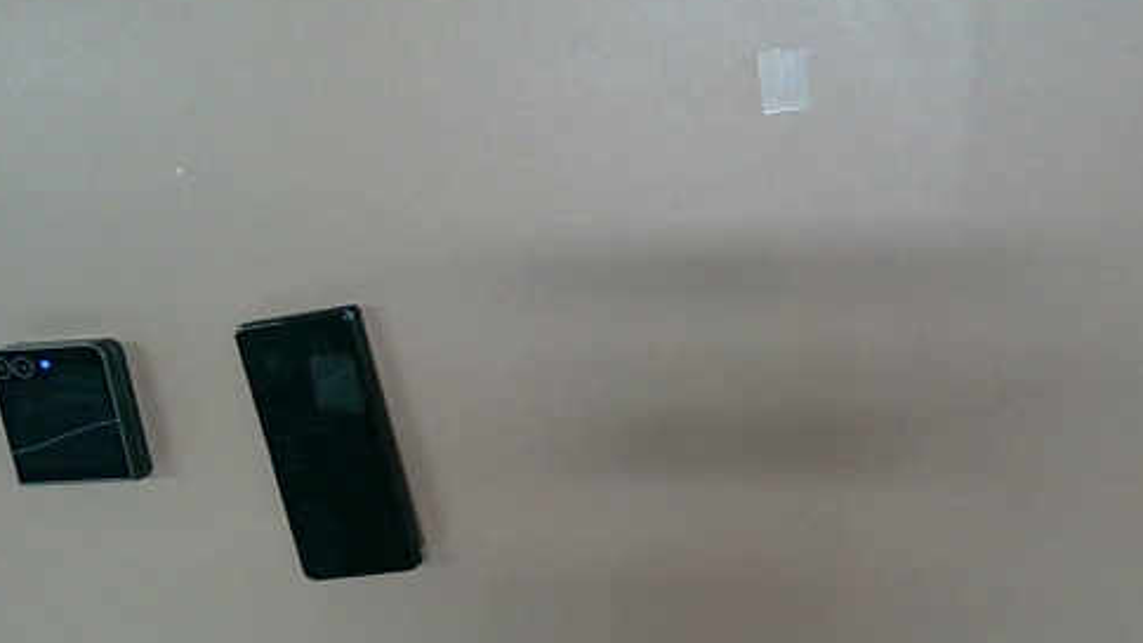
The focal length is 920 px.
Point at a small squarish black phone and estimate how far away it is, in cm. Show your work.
Location: (71, 415)
Edge pixels: (58, 342), (78, 482)
Span in the image = √((78 - 58)² + (482 - 342)²) = 141 px
Physical span ≈ 8.4 cm
Depth = focal length × physical span / span in the image = 920 × 8.4 / 141 = 54.8 cm
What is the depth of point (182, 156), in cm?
48.8
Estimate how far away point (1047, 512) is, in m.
0.500
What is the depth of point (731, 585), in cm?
52.6
